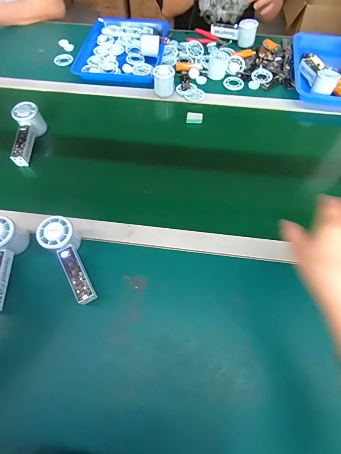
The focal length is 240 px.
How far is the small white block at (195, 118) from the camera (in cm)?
61.8
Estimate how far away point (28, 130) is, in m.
0.540
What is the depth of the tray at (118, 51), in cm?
76.7
